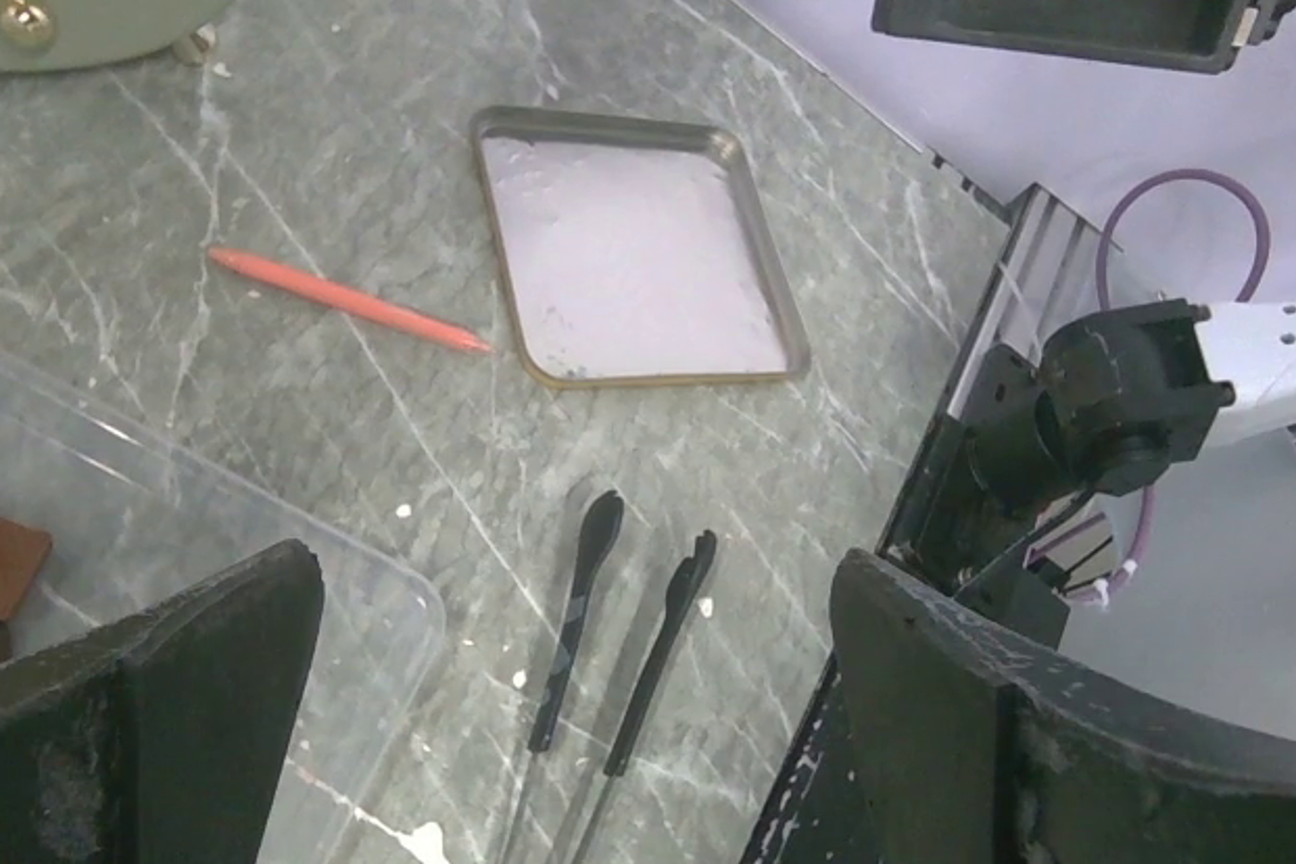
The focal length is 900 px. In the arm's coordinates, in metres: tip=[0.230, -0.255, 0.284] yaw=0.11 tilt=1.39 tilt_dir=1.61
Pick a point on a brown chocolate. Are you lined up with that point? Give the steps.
Brown chocolate: at (3, 568)
Going straight down, the gripper lands at: (360, 778)
Gap right in the image ≈ -0.144 m
Gap up in the image ≈ 0.062 m
Image right, in the arm's axes = (cos(yaw), sin(yaw)) = (cos(0.11), sin(0.11)) = (0.994, 0.110)
Image up, in the arm's axes = (-sin(yaw), cos(yaw)) = (-0.110, 0.994)
Move = gap right × image right + gap up × image up = -0.144 × (0.994, 0.110) + 0.062 × (-0.110, 0.994) = (-0.150, 0.046) m
New position = tip + move = (0.230, -0.255) + (-0.150, 0.046) = (0.080, -0.209) m
Distance to move = √((-0.150)² + 0.046²) = 0.157 m
Lined up (within 0.02 m)? 0.157 ≥ 0.02, so no
